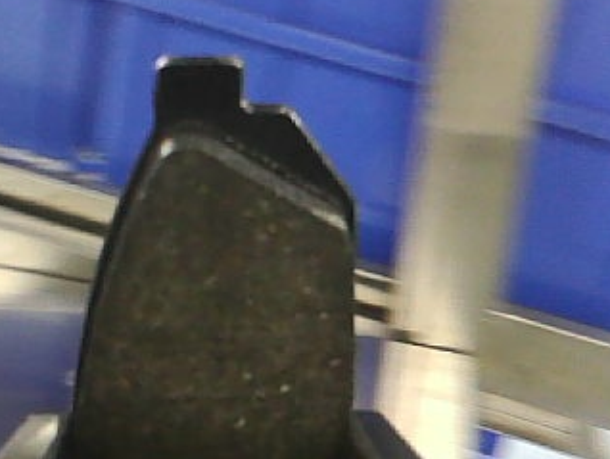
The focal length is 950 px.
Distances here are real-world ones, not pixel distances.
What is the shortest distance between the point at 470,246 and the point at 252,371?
537 mm

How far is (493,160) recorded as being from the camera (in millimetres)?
613

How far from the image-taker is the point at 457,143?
613mm

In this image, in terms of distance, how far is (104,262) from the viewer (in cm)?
11.4

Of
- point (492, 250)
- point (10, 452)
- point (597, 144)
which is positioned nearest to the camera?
point (10, 452)

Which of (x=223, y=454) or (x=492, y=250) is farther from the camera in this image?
(x=492, y=250)

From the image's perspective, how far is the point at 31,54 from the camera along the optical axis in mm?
767

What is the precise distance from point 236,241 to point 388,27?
1.940 feet

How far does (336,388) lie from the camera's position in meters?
0.116

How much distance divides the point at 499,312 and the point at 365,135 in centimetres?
16.3

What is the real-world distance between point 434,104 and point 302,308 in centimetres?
50.7

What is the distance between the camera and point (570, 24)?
666mm

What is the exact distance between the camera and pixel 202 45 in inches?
27.41

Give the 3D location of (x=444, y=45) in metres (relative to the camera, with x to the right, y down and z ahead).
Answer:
(0.084, -0.112, 0.594)

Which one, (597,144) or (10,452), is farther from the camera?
(597,144)

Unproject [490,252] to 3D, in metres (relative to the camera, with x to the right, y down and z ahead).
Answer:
(0.120, 0.015, 0.638)

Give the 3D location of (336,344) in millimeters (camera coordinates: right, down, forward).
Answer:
(4, 14, 116)

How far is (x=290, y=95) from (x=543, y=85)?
0.579 ft

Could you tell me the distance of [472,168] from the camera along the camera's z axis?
0.617 metres

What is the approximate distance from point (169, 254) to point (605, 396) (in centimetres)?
66.7

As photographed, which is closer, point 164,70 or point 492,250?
point 164,70

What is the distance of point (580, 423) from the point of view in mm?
757

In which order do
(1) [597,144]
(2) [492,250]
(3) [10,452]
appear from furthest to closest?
(1) [597,144], (2) [492,250], (3) [10,452]
